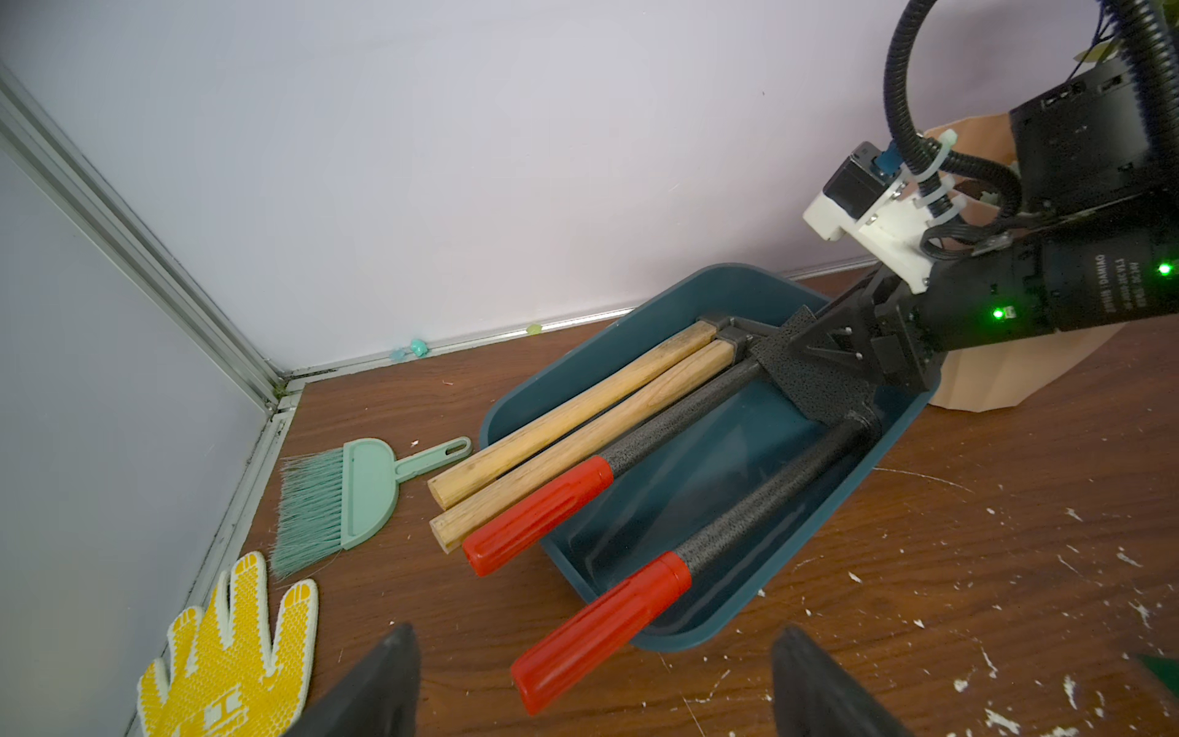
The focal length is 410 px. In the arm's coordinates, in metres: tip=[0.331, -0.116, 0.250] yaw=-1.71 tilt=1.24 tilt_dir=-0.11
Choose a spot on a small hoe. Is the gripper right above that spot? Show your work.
Small hoe: pixel (689, 416)
Spot straight below the gripper: below the picture
Offset right in the picture ≈ 0.073 m
Offset up in the picture ≈ 0.211 m
Picture right, in the arm's axes = (cos(yaw), sin(yaw)) = (cos(-1.71), sin(-1.71)) = (-0.139, -0.990)
Picture up, in the arm's axes = (-sin(yaw), cos(yaw)) = (0.990, -0.139)
Move = offset right · picture right + offset up · picture up = 0.073 · (-0.139, -0.990) + 0.211 · (0.990, -0.139) = (0.199, -0.102) m
Target = tip + move = (0.331, -0.116) + (0.199, -0.102) = (0.530, -0.218) m
Length of the move = √(0.199² + (-0.102)²) = 0.224 m
Lined up (within 0.02 m)? 0.224 ≥ 0.02, so no
